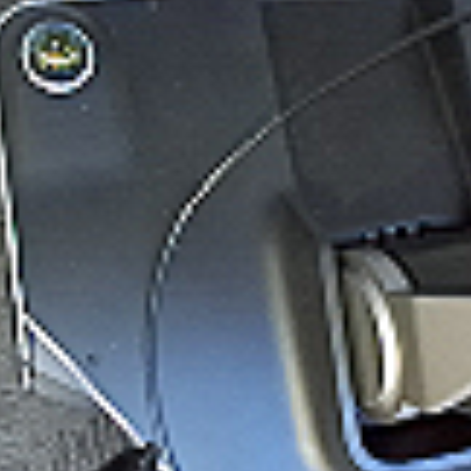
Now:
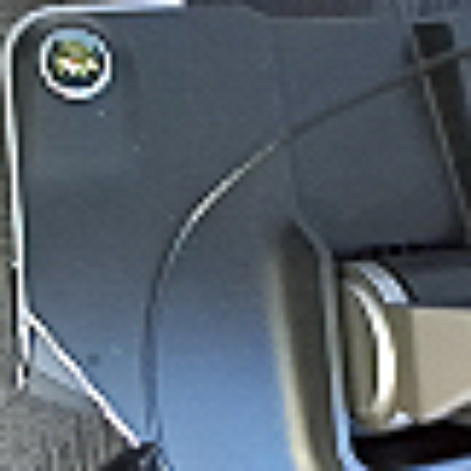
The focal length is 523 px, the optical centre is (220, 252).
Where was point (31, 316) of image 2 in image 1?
[27, 319]
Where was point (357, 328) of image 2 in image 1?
[360, 318]
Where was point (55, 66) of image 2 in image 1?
[37, 60]
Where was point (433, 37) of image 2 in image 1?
[432, 4]
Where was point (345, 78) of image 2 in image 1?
[343, 54]
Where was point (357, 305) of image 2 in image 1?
[359, 294]
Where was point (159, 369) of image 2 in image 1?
[159, 365]
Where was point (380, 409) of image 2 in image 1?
[386, 400]
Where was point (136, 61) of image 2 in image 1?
[120, 50]
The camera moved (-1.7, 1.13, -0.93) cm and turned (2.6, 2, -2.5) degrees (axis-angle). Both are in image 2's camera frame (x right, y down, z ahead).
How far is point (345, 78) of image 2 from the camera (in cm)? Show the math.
Same point in image 1: (343, 54)
Lens distortion: small
Corrected for the turn = (343, 54) rotated by (-2.6, -2, 2.5) degrees = (330, 87)
Parallax in x = 330 − 345 = -15 px
Pixels from centre = 330 − 220 = 110 px
Depth = (focal length × move right − pixels from centre × move ahead) ÷ parallax = (523 × (-1.7) − 110 × (-0.93)) ÷ (-15) = (-889.1 − (-102.3)) ÷ (-15) = -786.8 ÷ (-15) = 52.5 cm
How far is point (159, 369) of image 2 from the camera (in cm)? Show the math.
Same point in image 1: (159, 365)
Lens distortion: small
Corrected for the turn = (159, 365) rotated by (-2.6, -2, 2.5) degrees = (134, 387)
Parallax in x = 134 − 159 = -25 px
Pixels from centre = 134 − 220 = -86 px
Depth = (focal length × move right − pixels from centre × move ahead) ÷ parallax = (523 × (-1.7) − (-86) × (-0.93)) ÷ (-25) = (-889.1 − 79.98) ÷ (-25) = -969.08 ÷ (-25) = 38.8 cm
